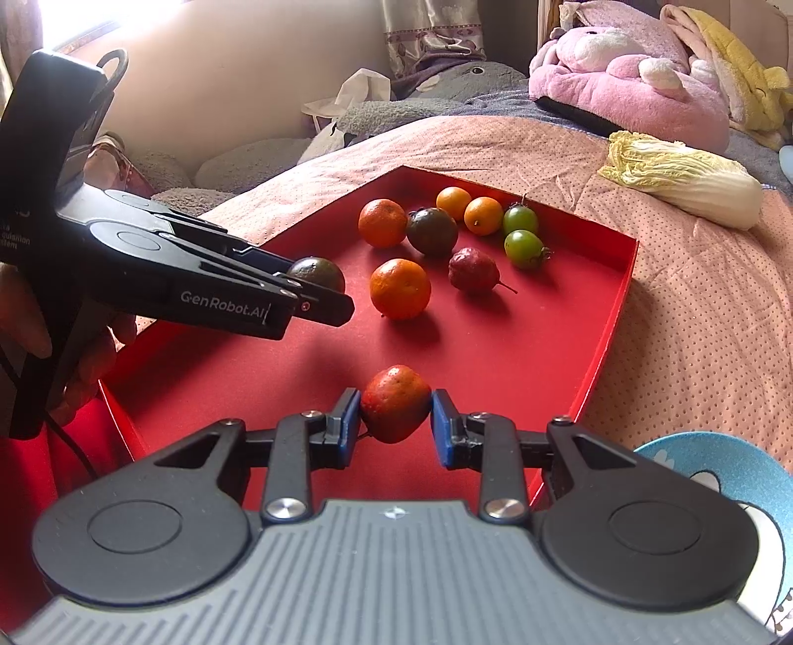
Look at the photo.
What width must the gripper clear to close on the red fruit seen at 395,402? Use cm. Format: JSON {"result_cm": 2.8}
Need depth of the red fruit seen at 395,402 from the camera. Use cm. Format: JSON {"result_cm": 13.2}
